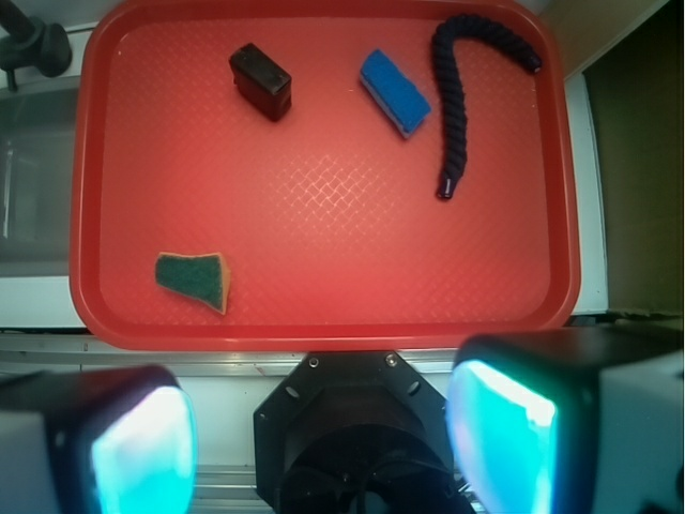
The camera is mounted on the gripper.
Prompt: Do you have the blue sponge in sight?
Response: yes

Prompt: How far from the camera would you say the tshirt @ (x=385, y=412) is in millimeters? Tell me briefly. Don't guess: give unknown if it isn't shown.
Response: unknown

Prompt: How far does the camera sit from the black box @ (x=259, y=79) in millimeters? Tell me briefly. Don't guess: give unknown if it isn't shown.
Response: About 251 mm from the camera.

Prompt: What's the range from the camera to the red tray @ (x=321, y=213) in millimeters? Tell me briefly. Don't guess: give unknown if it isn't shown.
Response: 287 mm or so.

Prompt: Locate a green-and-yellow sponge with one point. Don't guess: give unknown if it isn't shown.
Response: (x=194, y=278)

